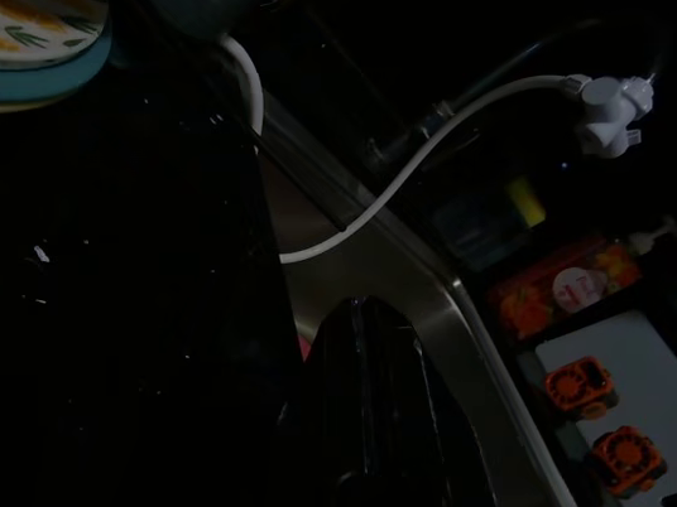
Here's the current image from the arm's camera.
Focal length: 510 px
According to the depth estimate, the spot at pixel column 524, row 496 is sixty centimetres from the camera.
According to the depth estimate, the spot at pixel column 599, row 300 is seventy-six centimetres from the camera.
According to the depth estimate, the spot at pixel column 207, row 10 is thirty centimetres from the camera.
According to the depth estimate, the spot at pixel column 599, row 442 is sixty-nine centimetres from the camera.
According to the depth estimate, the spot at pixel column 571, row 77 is forty-three centimetres from the camera.
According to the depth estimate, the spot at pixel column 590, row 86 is forty-two centimetres from the camera.
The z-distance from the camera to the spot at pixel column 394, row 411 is seven centimetres.
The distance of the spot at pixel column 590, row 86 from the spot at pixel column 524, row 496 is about forty-six centimetres.
